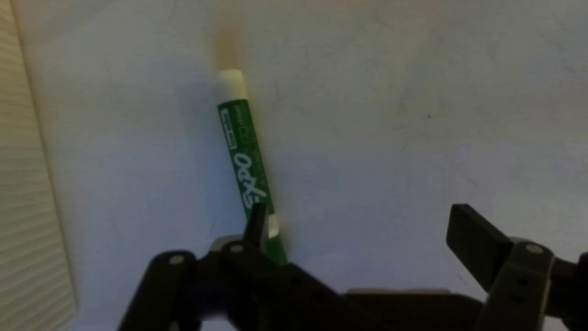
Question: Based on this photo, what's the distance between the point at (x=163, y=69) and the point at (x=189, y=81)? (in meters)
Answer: About 0.017 meters, straight-line.

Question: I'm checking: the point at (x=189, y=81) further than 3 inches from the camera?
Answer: Yes

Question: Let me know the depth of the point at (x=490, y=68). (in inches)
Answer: Estimated at 7.2 inches.

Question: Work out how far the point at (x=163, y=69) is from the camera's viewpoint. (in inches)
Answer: I'd estimate 7.8 inches.

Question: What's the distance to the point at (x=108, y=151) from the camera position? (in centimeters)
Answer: The point at (x=108, y=151) sits about 20.3 centimeters away.

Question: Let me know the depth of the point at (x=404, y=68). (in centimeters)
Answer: Maybe 18.7 centimeters.

